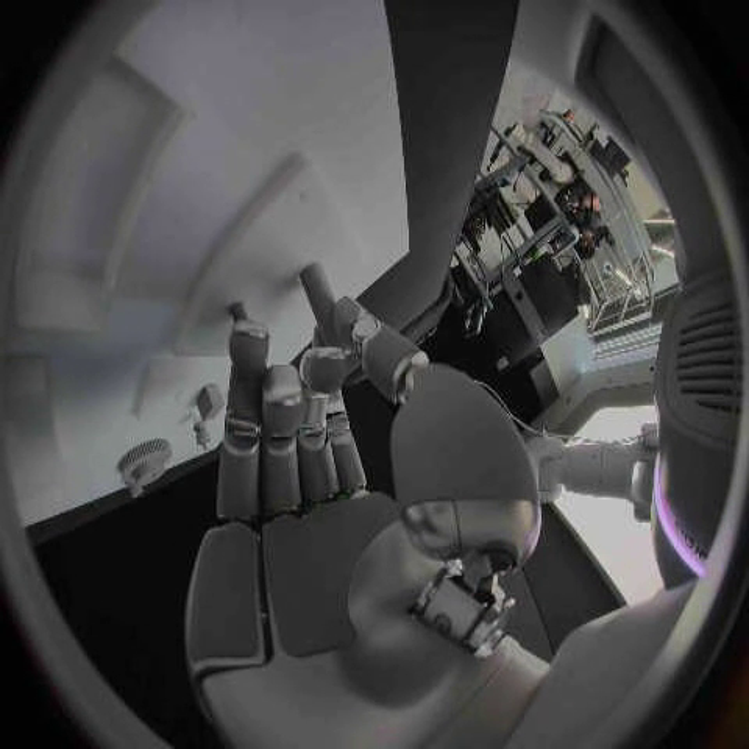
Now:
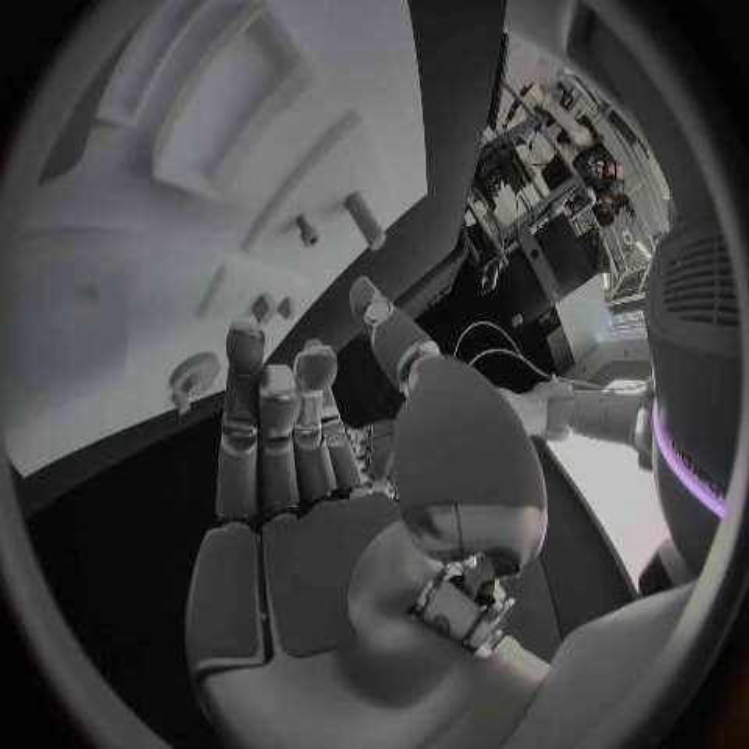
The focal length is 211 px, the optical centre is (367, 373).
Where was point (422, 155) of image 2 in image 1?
[400, 208]
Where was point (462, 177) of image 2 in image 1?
[450, 226]
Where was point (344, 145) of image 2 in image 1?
[281, 206]
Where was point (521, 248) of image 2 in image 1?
[506, 291]
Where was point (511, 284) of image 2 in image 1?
[495, 329]
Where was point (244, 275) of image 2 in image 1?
[177, 372]
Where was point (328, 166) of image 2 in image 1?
[262, 236]
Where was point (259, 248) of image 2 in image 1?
[188, 344]
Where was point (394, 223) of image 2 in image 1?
[368, 287]
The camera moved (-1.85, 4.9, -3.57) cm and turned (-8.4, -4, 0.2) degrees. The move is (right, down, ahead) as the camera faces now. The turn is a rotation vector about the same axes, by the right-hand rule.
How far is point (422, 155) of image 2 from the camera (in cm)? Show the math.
Same point in image 1: (400, 208)
Lens distortion: too large to triangulate
Depth ≈ 16.1 cm
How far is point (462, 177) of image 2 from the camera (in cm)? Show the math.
Same point in image 1: (450, 226)
Lens distortion: too large to triangulate
Depth ≈ 24.5 cm
